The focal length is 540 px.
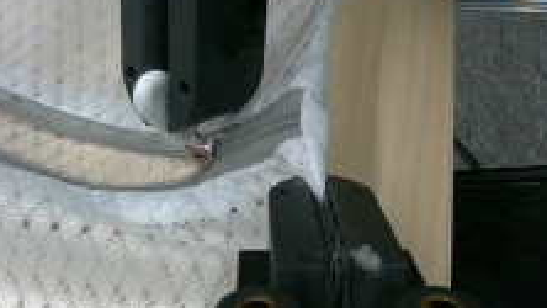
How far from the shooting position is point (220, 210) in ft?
0.363

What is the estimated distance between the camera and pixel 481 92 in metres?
0.888

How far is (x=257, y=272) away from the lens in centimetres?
8.2

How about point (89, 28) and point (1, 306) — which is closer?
point (1, 306)

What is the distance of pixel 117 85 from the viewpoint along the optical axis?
0.154 meters

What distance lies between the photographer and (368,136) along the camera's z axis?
13.9 centimetres

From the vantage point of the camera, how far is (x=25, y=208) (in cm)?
12.5

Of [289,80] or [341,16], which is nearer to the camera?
[289,80]

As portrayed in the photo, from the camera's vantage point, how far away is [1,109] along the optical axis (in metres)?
0.153

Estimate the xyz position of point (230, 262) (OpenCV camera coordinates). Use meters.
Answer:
(-0.009, 0.022, 0.105)

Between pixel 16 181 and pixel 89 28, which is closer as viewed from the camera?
pixel 16 181

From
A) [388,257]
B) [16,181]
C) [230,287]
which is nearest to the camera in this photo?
[388,257]

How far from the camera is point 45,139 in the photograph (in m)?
0.146

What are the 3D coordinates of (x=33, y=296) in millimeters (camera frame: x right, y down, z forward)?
(-54, 32, 118)

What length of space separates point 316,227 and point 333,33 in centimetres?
9.6

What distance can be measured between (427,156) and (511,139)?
2.529ft

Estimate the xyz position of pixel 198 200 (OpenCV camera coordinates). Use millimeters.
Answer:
(-16, 10, 113)

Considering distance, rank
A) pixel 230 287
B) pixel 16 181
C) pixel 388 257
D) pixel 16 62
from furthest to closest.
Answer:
pixel 16 62 > pixel 16 181 > pixel 230 287 > pixel 388 257

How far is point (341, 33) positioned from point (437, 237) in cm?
7.2

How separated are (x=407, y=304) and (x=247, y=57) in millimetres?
68

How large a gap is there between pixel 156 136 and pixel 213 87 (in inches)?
1.32

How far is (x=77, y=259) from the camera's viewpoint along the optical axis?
0.396 feet

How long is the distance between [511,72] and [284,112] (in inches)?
34.87
